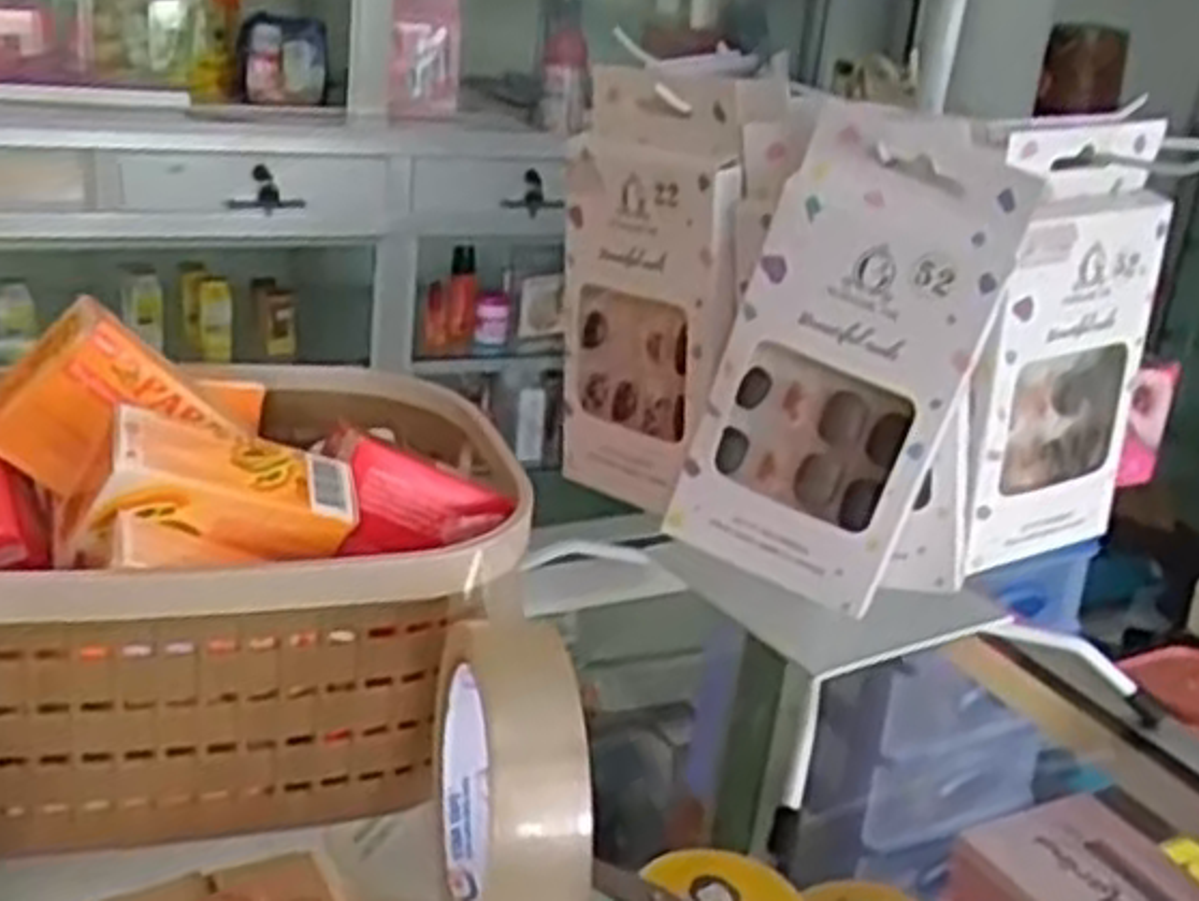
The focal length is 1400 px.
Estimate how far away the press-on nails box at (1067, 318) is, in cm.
44.3
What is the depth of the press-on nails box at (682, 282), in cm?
45.7
